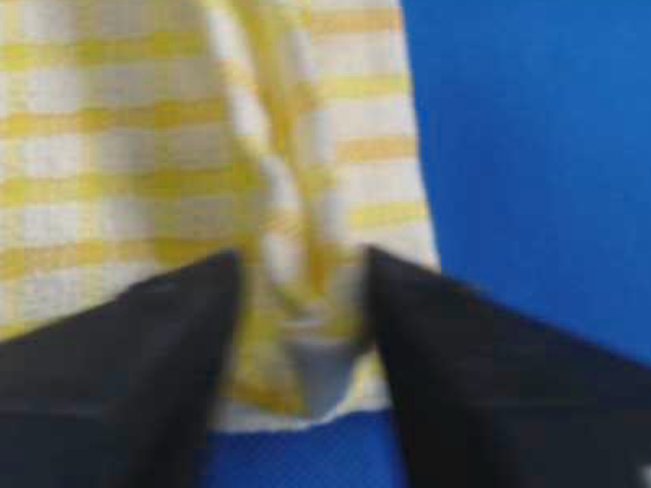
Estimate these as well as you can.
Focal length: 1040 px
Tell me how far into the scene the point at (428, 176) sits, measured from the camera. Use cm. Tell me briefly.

Estimated at 20.7cm.

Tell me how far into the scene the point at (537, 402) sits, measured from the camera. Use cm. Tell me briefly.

9.6cm or so.

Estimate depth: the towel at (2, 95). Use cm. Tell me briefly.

About 19.0cm.

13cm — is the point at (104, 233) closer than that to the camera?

no

